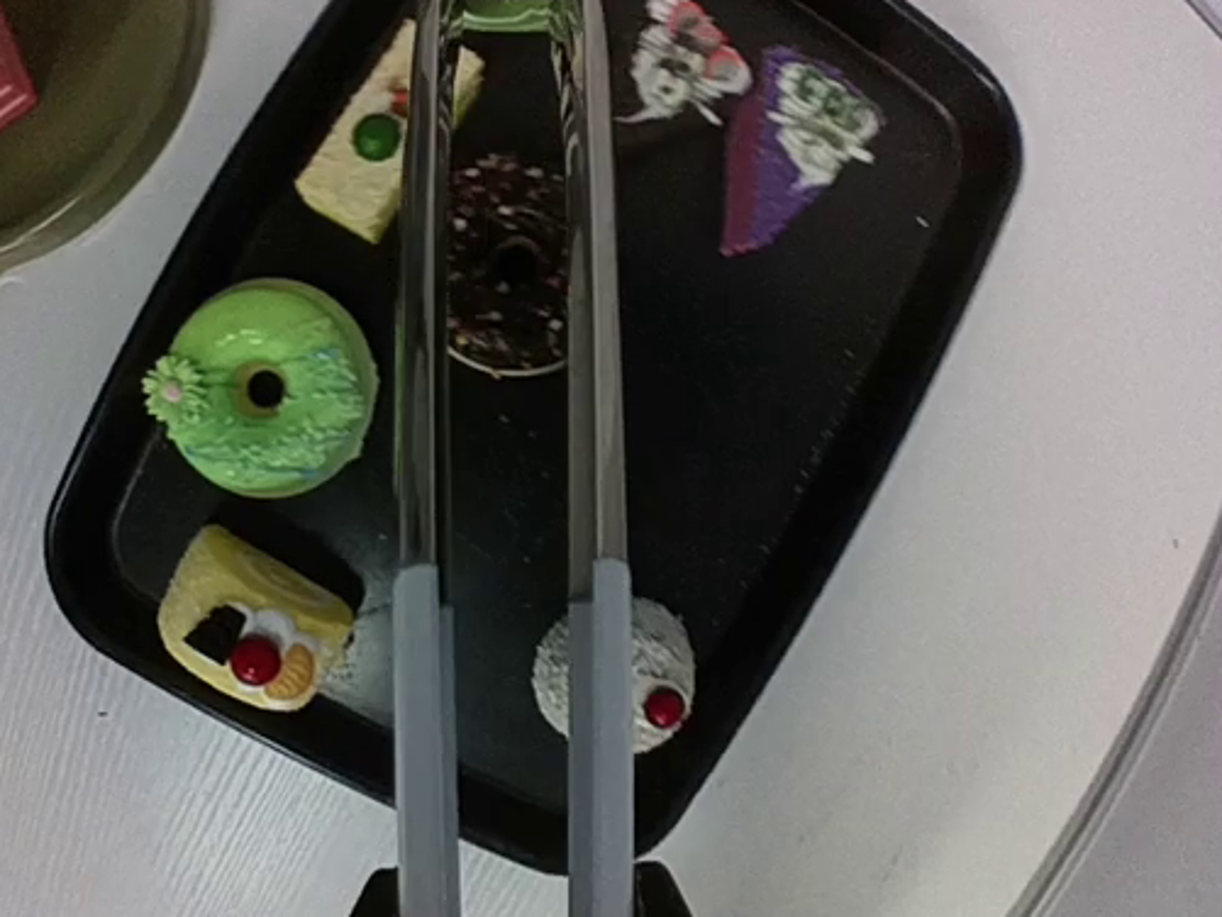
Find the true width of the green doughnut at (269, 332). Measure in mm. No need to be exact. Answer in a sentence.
A grasp on the green doughnut at (269, 332) requires a jaw opening of about 67 millimeters.

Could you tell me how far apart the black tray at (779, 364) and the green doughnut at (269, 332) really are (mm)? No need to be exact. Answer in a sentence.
The vector from the black tray at (779, 364) to the green doughnut at (269, 332) has a length of 174 millimeters.

